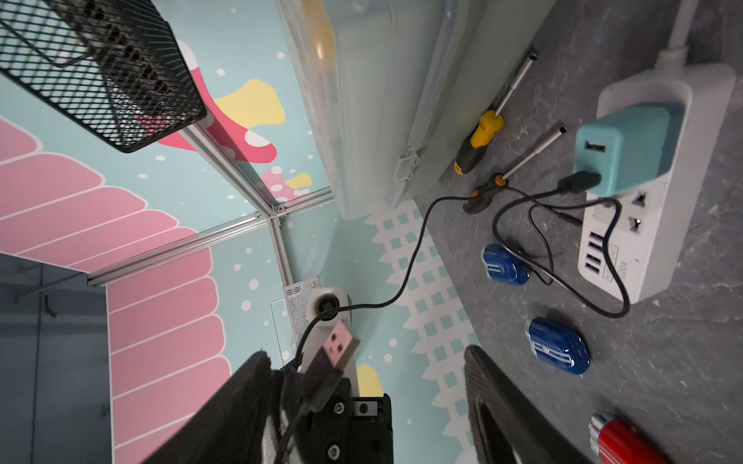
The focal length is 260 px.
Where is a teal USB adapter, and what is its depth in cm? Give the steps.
Pixel: (625, 144)
Edges: (617, 110), (645, 181)
Span in pixels = √((645 − 617)² + (181 − 110)²) = 76 px
Real span ≈ 4.3 cm
Distance from the camera = focal length × real span ÷ span in pixels = 260 × 4.3 ÷ 76 = 14.7 cm
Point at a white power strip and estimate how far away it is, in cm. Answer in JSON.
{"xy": [646, 240], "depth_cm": 18.5}
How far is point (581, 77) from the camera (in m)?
0.22
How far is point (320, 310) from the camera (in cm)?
23.7
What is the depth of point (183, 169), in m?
0.56
